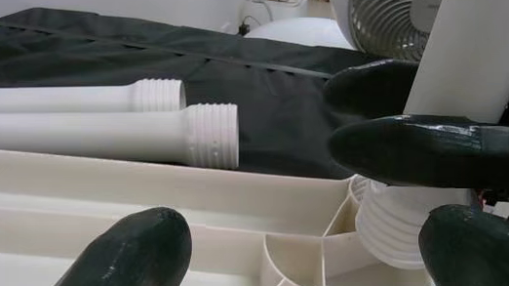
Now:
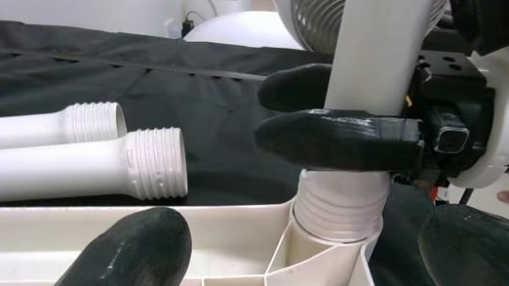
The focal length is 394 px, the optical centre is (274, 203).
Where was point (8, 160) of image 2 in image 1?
[83, 123]
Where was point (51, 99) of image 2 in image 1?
[120, 77]
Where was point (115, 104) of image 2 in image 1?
[179, 82]
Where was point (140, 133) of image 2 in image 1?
[201, 106]
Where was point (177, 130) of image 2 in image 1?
[235, 106]
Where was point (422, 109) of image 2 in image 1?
moved
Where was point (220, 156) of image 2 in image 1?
[270, 138]
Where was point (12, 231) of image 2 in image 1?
[83, 180]
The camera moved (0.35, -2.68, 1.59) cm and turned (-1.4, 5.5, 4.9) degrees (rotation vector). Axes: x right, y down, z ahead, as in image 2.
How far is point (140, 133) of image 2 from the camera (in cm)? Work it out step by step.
In image 1: (201, 106)
Lens distortion: small
Corrected for the turn = (201, 106) rotated by (1.4, -5.5, -4.9) degrees = (152, 102)
Shift in y = 102 - 133 = -31 px
Pixels from centre = 102 - 203 = -101 px
Depth = (focal length * move down - pixels from centre * move ahead) / shift = (394 * (-2.68) - (-101) * 1.59) / (-31) = (-1055.92 - (-160.59)) / (-31) = -895.33 / (-31) = 28.9 cm
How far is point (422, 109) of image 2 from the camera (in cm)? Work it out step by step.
In image 1: it moved, so can't triangulate
Depth by eye: about 18.9 cm
